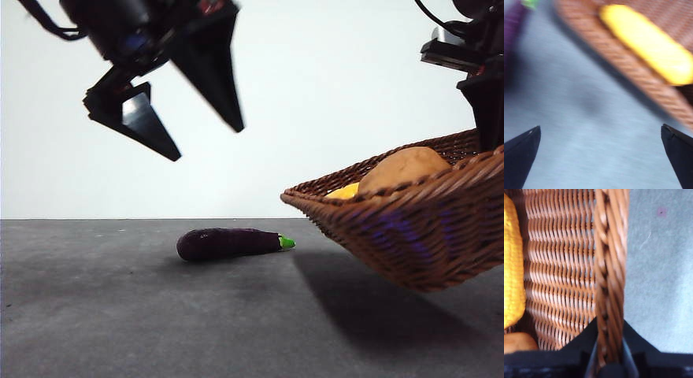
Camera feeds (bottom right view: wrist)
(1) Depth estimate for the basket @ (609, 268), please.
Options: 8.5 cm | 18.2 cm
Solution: 8.5 cm
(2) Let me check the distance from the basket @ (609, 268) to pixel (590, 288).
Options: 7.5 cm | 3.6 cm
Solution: 7.5 cm
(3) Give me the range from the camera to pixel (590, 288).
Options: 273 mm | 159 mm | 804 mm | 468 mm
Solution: 159 mm
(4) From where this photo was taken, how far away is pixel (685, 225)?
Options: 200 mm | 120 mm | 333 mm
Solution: 200 mm
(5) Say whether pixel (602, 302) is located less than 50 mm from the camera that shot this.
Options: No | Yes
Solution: No
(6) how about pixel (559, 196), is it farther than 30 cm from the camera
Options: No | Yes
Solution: No
